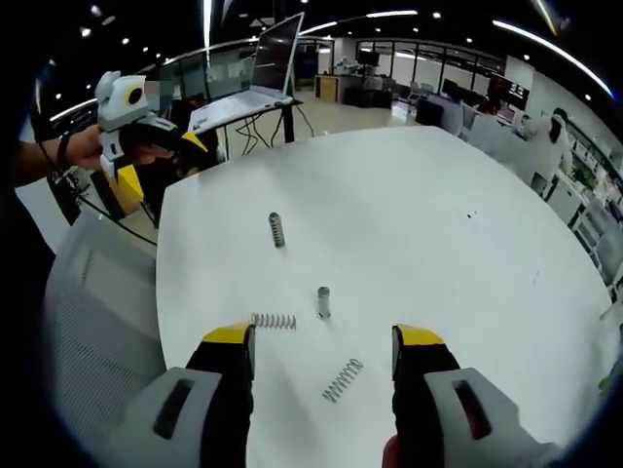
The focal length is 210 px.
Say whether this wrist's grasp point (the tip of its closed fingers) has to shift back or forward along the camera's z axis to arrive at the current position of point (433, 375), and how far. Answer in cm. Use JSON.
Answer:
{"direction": "back", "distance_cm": 7.0}

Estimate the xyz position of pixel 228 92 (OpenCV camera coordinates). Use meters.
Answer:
(-2.543, -4.088, 4.288)

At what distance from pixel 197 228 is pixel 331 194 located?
0.863 ft

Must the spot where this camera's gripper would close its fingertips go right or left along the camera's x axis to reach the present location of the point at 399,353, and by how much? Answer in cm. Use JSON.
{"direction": "right", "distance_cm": 3.3}

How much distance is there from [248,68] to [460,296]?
634.2 cm

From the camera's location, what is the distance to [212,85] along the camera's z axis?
3.970m

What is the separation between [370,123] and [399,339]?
12.334 ft

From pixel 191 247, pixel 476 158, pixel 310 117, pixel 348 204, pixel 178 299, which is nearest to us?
pixel 178 299

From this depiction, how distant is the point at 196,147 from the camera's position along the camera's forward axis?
0.723 ft

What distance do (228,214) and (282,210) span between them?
104 mm

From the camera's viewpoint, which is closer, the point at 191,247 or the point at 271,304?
the point at 271,304

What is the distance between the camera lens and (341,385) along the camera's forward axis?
0.571ft

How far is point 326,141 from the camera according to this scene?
57.8 cm

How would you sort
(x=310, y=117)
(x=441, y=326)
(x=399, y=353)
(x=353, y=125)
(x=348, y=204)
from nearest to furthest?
(x=399, y=353), (x=441, y=326), (x=348, y=204), (x=353, y=125), (x=310, y=117)

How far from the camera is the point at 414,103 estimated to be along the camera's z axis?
3.944 metres

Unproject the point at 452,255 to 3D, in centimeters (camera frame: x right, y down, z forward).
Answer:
(21.7, 2.9, 28.6)

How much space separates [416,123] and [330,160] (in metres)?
4.289

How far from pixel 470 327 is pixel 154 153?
0.508 meters

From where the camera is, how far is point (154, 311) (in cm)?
23.8

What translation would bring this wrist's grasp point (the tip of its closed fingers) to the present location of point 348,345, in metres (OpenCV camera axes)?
(0.029, 0.057, 0.080)

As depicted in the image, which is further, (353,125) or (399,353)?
(353,125)

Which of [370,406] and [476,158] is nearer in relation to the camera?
[370,406]

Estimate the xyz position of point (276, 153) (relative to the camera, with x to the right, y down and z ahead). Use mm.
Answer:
(-117, -234, 528)

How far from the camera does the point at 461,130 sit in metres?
1.761

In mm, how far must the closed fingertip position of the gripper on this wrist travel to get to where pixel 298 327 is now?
108

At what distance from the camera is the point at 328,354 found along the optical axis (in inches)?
7.85

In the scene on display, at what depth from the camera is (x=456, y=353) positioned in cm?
18.4
